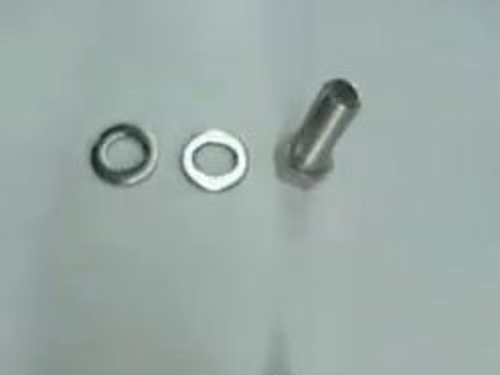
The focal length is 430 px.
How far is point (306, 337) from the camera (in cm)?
20.8
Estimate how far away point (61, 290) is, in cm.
19.6
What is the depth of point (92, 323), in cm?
19.4
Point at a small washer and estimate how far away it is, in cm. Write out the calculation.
Position in the image: (215, 138)
Edges: (183, 161), (247, 161)
Apparent span = 247 - 183 = 64 px
True span: about 3.5 cm
Depth = focal length * true span / apparent span = 430 * 3.5 / 64 = 23.5 cm
